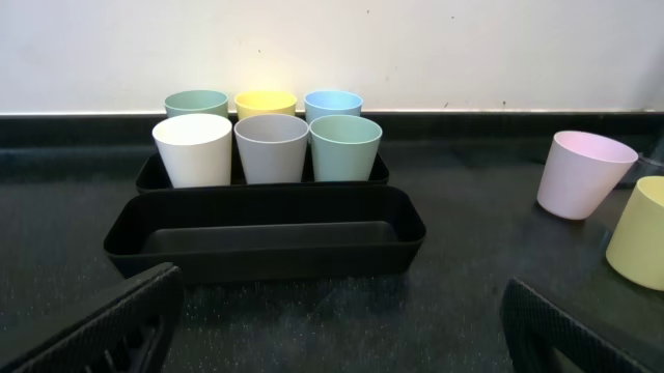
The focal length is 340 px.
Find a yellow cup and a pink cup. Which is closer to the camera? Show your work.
Yellow cup: at (642, 232), depth ≈ 29.2 cm
Pink cup: at (583, 173), depth ≈ 35.4 cm
Compare the depths: 29.2 < 35.4
Answer: yellow cup
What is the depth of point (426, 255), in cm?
33.1
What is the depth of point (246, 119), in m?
0.371
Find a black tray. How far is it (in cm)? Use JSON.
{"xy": [266, 233], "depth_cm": 34.5}
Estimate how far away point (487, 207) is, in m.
0.406
